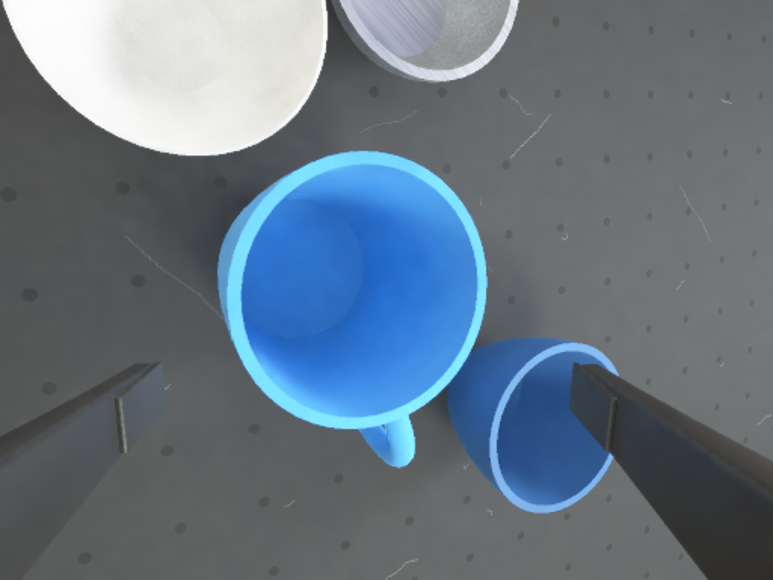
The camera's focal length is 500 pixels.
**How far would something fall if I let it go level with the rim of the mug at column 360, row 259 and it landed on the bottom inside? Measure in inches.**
around 4 inches

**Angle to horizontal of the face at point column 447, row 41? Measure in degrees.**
around 57 degrees

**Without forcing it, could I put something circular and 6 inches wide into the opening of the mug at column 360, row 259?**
no

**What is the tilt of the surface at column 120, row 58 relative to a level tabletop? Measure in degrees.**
around 46 degrees

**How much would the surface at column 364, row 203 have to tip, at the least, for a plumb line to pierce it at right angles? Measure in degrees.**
around 84 degrees

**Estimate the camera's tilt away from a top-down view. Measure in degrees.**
around 26 degrees

